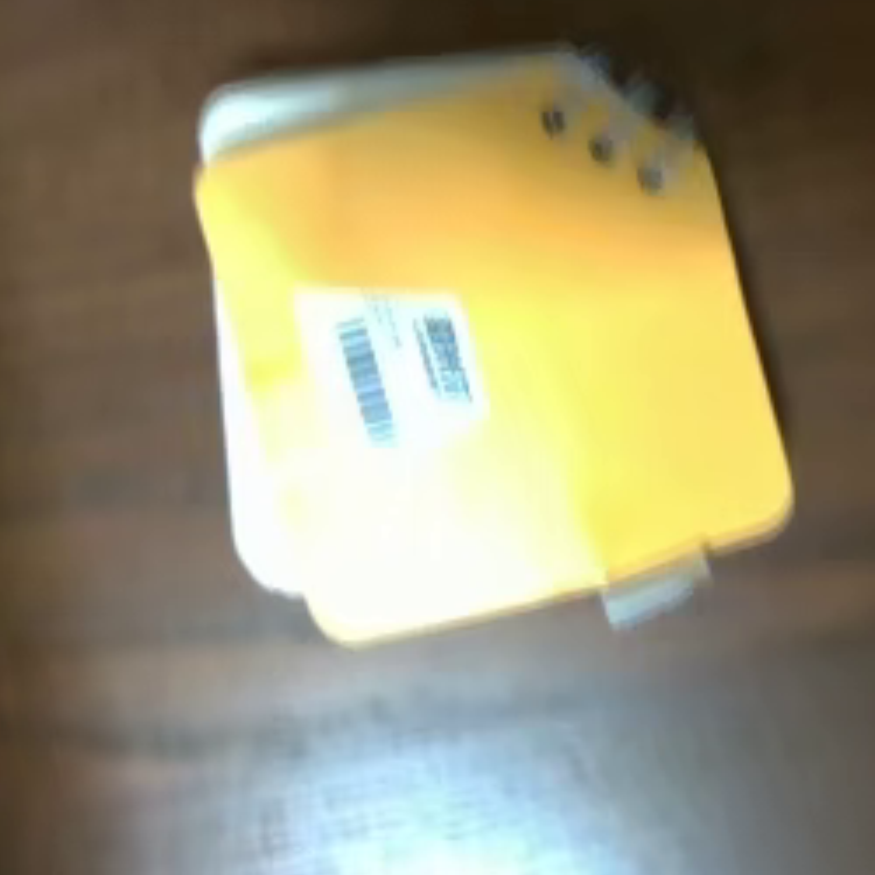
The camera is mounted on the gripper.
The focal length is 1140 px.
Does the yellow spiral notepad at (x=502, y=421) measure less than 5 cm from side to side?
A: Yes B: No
B
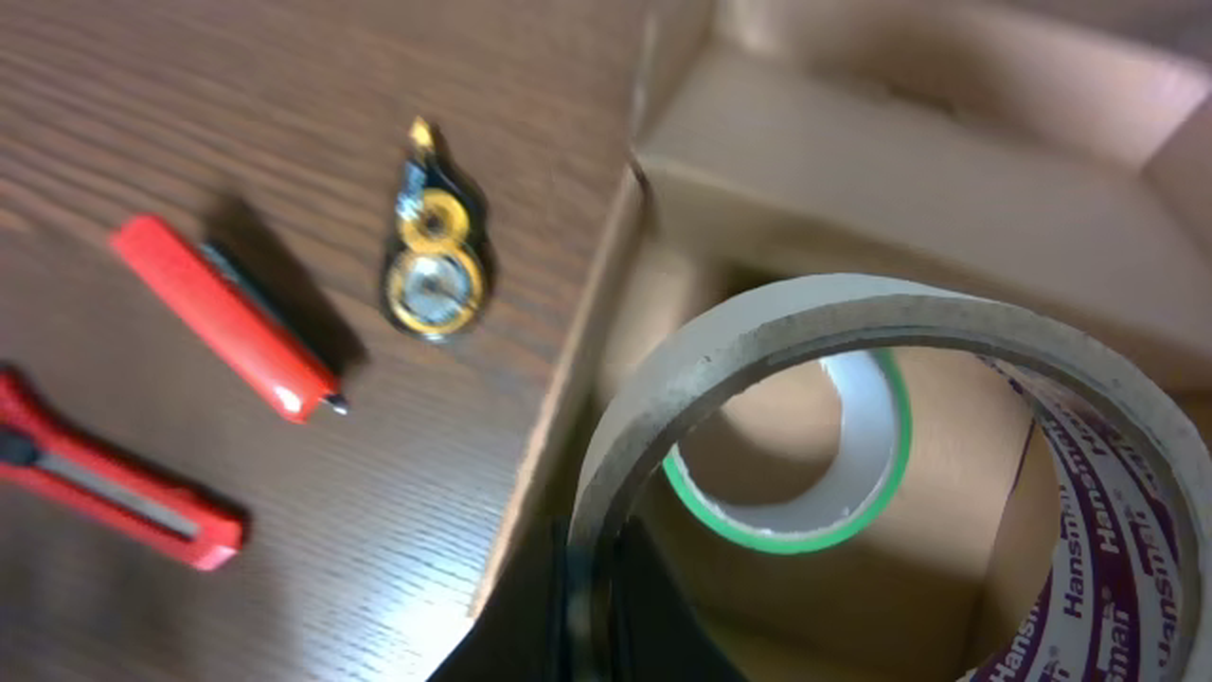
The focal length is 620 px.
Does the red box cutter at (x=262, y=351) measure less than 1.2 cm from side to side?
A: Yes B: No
B
